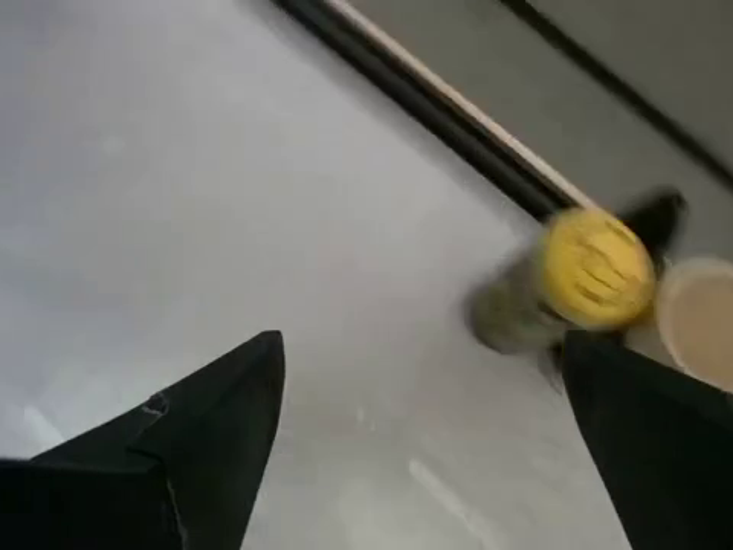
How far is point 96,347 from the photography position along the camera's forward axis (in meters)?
0.278

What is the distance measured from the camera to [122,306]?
0.286 metres

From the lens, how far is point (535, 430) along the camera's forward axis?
0.295 m

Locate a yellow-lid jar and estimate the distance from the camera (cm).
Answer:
(593, 274), 20.3 cm

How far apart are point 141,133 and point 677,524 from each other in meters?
0.334

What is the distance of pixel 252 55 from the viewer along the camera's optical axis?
344 mm

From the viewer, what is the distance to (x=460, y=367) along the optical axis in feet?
0.986

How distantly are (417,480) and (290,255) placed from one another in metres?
0.151

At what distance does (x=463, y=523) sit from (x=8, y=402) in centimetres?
25.2

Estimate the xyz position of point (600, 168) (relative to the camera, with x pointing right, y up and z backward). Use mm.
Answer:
(655, 296, -1354)

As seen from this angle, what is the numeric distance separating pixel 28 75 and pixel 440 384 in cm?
32.2

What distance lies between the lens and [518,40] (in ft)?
4.763

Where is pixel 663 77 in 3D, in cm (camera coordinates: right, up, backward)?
(91.8, 61.0, -148.1)

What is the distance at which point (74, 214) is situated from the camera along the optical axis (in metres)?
0.298

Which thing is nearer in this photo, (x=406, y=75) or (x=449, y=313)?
(x=449, y=313)

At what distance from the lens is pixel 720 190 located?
1.386 meters

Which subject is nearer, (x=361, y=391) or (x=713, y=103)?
(x=361, y=391)

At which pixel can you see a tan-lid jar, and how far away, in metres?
(721,324), 0.200 metres

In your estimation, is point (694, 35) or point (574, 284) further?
point (694, 35)
